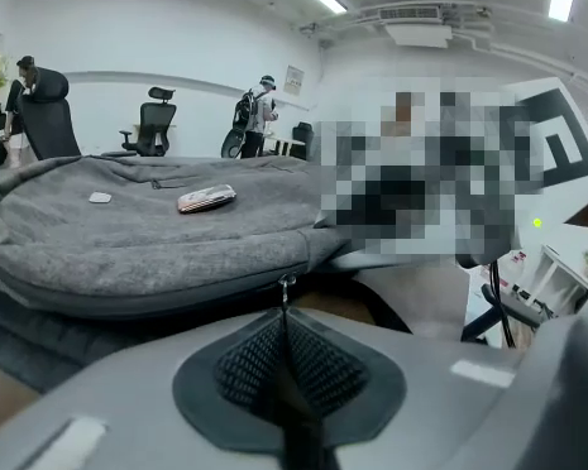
camera range to the bag at (125, 234): 121 mm
camera range to pixel (218, 202): 215 mm
camera range to pixel (419, 65): 2011 mm
camera range to pixel (335, 56): 2892 mm
camera range to pixel (159, 62): 1678 mm
camera range to pixel (225, 274): 99 mm
farther object (pixel (135, 306) | pixel (206, 81)): pixel (206, 81)
point-to-point distance pixel (335, 56)–the bag at (125, 234): 4650 mm
